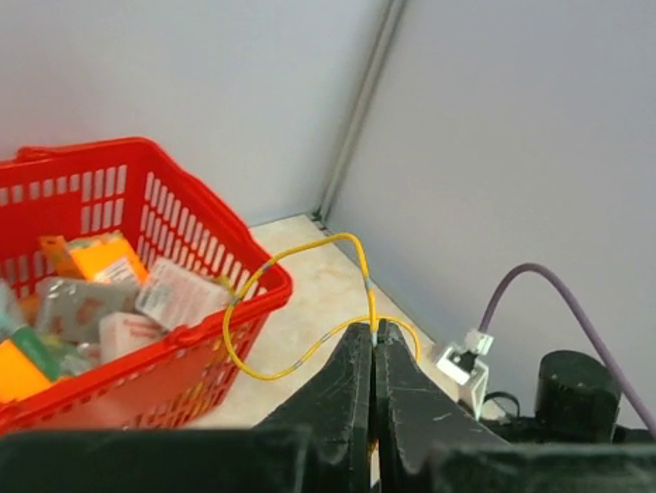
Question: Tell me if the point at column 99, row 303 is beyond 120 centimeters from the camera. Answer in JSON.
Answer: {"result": false}

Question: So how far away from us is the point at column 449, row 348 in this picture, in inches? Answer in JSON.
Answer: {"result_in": 19.3}

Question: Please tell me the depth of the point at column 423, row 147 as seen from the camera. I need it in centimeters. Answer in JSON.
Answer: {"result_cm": 96.1}

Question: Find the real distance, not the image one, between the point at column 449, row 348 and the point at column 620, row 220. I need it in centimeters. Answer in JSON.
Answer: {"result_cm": 40.6}

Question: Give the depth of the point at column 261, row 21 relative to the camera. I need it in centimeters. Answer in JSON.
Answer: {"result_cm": 79.7}

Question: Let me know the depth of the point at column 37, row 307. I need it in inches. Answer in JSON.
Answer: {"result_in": 25.6}

